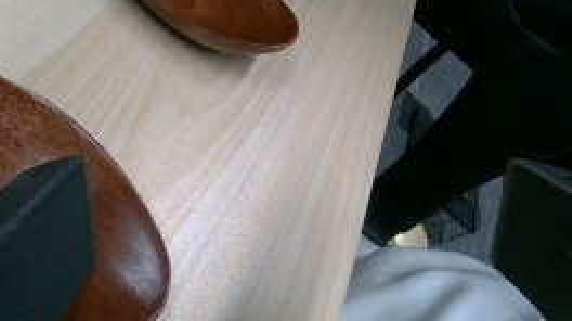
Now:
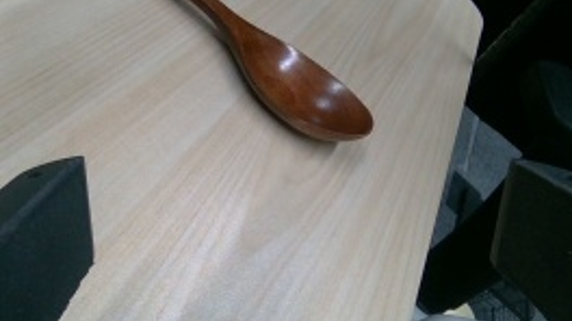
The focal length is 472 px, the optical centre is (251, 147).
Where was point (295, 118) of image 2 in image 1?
[194, 26]
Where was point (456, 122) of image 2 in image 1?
[405, 31]
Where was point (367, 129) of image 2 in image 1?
[290, 36]
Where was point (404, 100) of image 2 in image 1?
[343, 4]
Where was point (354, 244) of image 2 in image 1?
[276, 187]
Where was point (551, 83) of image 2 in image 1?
out of view
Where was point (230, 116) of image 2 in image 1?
[99, 25]
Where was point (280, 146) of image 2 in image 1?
[174, 64]
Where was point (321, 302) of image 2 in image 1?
[230, 271]
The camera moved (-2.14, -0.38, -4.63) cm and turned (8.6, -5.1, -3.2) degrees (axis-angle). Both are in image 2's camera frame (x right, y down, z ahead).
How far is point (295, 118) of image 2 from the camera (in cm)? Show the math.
In image 1: (194, 26)
Lens distortion: small
Without the rotation = (194, 26) rotated by (-8.6, 5.1, 3.2) degrees = (242, 98)
Shift in x = 242 - 295 = -53 px
Pixels from centre = 242 - 251 = -9 px
Depth = (focal length · move right - pixels from centre · move ahead) / shift = (472 · (-2.14) - (-9) · (-4.63)) / (-53) = (-1010.08 - 41.67) / (-53) = -1051.75 / (-53) = 19.8 cm
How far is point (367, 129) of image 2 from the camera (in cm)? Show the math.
In image 1: (290, 36)
Lens distortion: small
Without the rotation = (290, 36) rotated by (-8.6, 5.1, 3.2) degrees = (336, 111)
Shift in x = 336 - 367 = -31 px
Pixels from centre = 336 - 251 = 85 px
Depth = (focal length · move right - pixels from centre · move ahead) / shift = (472 · (-2.14) - 85 · (-4.63)) / (-31) = (-1010.08 - (-393.55)) / (-31) = -616.53 / (-31) = 19.9 cm
